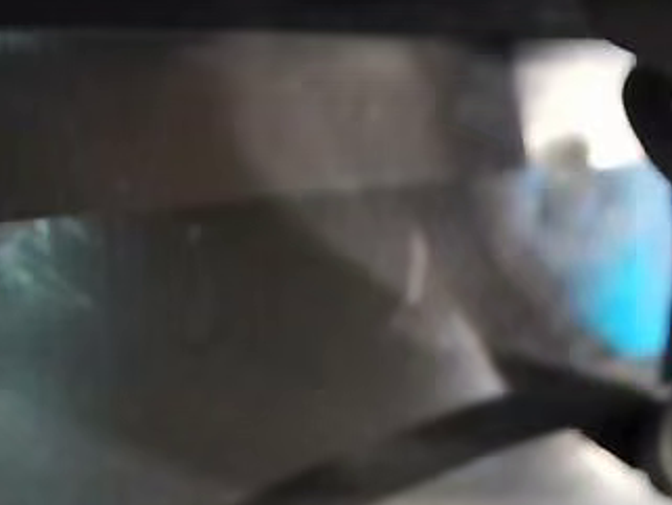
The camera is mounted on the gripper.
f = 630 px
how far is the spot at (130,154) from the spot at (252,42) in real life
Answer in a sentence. Measured point to point, the spot at (252,42) and the spot at (130,154) are 2.8 cm apart.
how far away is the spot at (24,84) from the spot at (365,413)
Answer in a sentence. The distance of the spot at (365,413) from the spot at (24,84) is about 8.1 cm.
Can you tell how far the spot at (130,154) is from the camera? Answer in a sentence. The spot at (130,154) appears at a camera distance of 11.4 cm.
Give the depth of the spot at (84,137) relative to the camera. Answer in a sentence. The spot at (84,137) lies at roughly 11.3 cm from the camera.
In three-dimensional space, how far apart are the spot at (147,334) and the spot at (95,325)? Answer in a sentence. The distance of the spot at (147,334) from the spot at (95,325) is about 0.8 cm.
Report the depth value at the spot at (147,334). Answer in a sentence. In camera coordinates, the spot at (147,334) has a depth of 11.9 cm.
